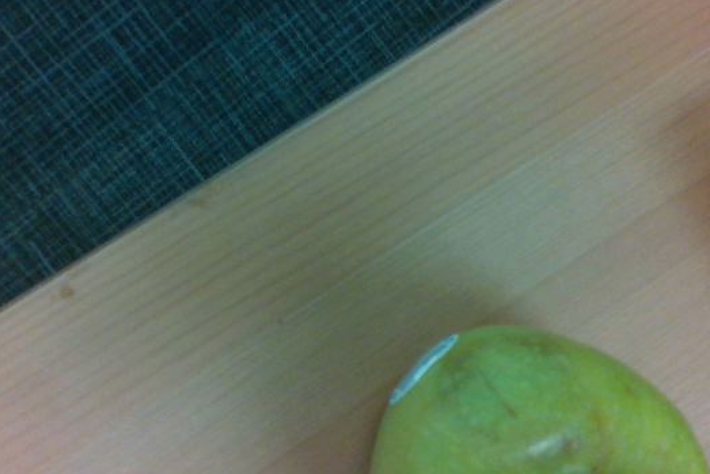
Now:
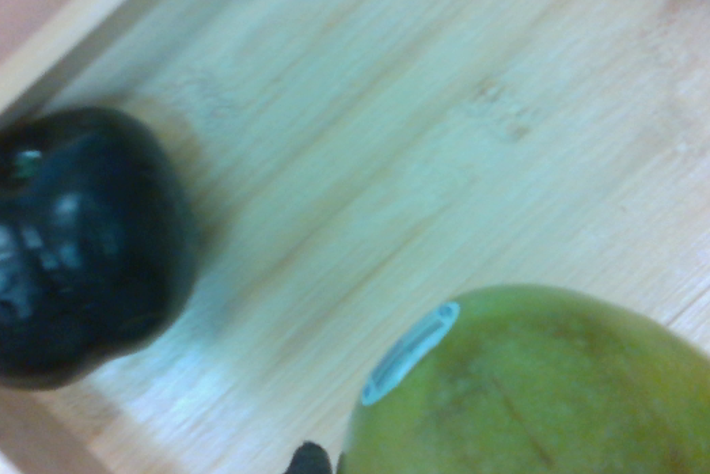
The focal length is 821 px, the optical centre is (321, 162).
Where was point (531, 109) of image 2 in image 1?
out of view
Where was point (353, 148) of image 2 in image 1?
out of view
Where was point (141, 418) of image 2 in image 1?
out of view
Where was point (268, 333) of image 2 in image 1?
out of view
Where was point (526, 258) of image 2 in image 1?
out of view
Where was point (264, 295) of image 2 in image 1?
out of view
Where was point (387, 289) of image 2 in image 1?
out of view
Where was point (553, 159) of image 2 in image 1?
out of view
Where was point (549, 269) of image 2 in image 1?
out of view
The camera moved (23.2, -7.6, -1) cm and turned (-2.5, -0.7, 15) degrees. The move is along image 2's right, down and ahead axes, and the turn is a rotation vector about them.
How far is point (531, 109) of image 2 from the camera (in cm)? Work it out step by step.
Match in image 1: out of view, so can't triangulate
Estimated depth ≈ 22.5 cm
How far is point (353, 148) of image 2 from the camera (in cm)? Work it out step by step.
Match in image 1: out of view, so can't triangulate
Estimated depth ≈ 22.2 cm
